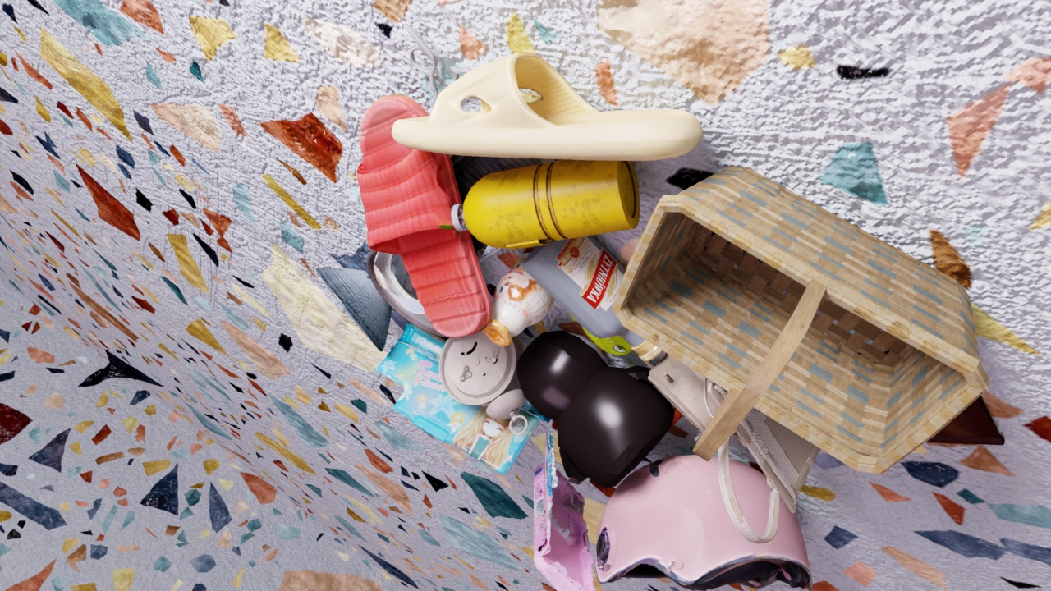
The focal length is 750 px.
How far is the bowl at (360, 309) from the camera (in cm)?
97.9
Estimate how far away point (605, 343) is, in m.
0.80
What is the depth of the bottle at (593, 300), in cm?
75.2
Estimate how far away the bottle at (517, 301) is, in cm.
80.2
